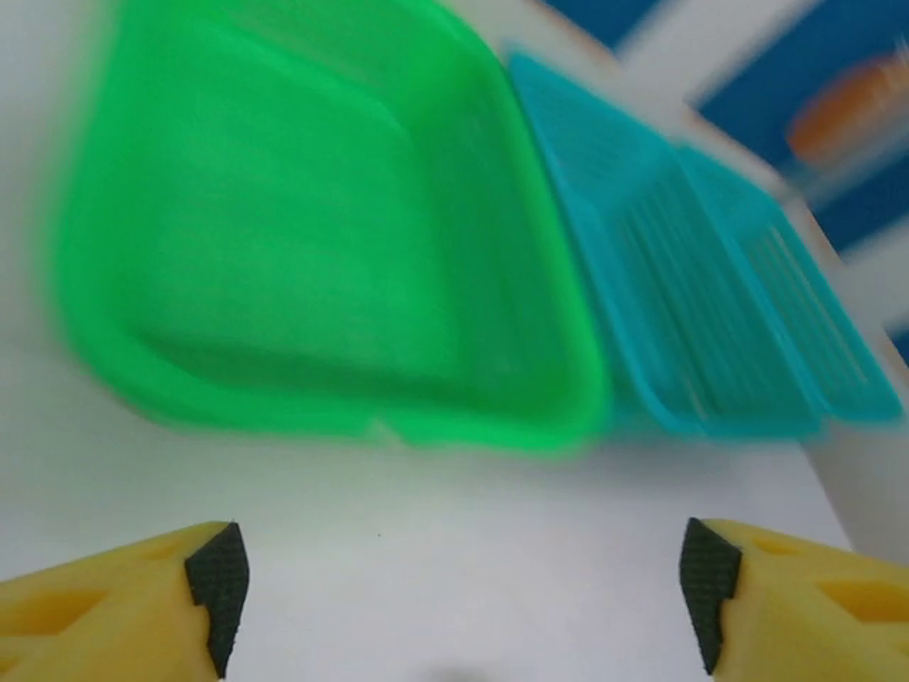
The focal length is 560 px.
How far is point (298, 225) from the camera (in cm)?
35.7
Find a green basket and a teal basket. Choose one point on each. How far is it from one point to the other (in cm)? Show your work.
Green basket: at (310, 240), depth ≈ 35.7 cm
Teal basket: at (850, 387), depth ≈ 66.6 cm
Gap in the image plane ≈ 58.1 cm
Depth gap = 66.6 - 35.7 = 30.9 cm
Distance = √(gap in the image plane² + depth gap²) = √(58.1² + 30.9²) = 65.8 cm
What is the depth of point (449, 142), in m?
0.445
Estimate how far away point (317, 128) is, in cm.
41.4
